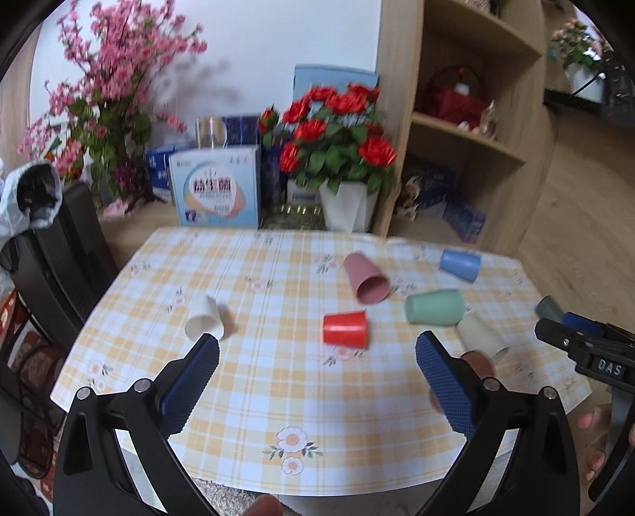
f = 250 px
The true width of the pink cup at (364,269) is 6.2 centimeters.
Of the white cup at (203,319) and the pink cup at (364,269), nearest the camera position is the white cup.
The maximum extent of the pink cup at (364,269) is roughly 11.4 centimeters.
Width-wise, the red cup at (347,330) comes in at 6.7 centimeters.
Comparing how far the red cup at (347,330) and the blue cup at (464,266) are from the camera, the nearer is the red cup.
